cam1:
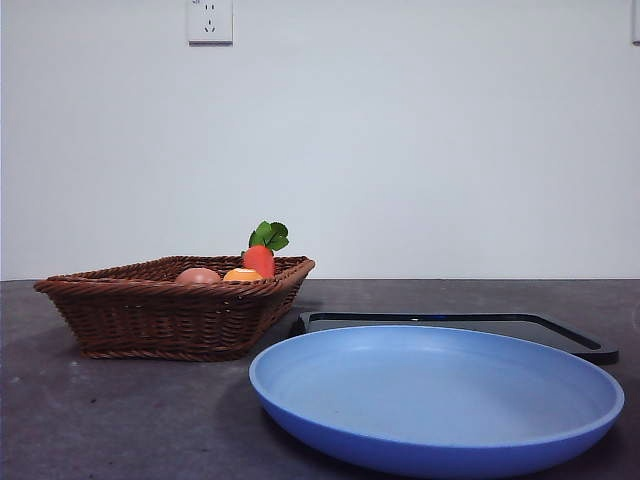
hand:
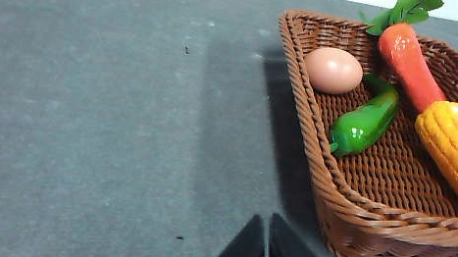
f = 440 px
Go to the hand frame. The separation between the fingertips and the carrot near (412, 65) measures 340 millimetres.
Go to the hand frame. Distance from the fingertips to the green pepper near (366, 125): 233 millimetres.
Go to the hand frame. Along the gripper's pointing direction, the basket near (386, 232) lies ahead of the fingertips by 82 millimetres.
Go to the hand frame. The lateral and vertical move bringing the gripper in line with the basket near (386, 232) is 58 millimetres to the right and 59 millimetres down.
